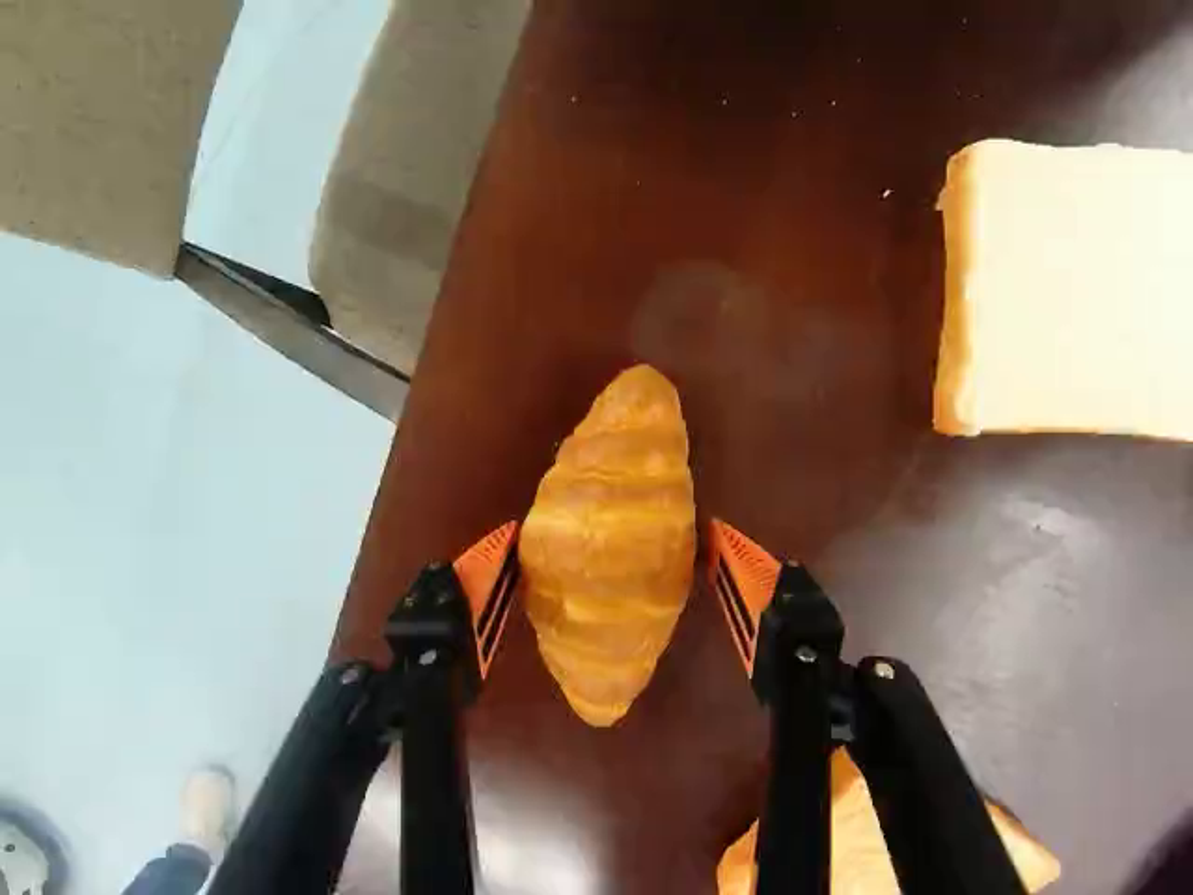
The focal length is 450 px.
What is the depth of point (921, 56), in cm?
17.5
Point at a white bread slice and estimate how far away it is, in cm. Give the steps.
Position in the image: (1067, 336)
Edge pixels: (1063, 429), (1068, 147)
Span in the image = sqrt((1068 - 1063)^2 + (429 - 147)^2) = 282 px
True span ≈ 10.7 cm
Depth = focal length * true span / span in the image = 450 * 10.7 / 282 = 17.1 cm
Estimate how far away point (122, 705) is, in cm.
103.3
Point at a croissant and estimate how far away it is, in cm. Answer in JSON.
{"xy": [606, 549], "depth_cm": 15.2}
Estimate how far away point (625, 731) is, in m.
0.206
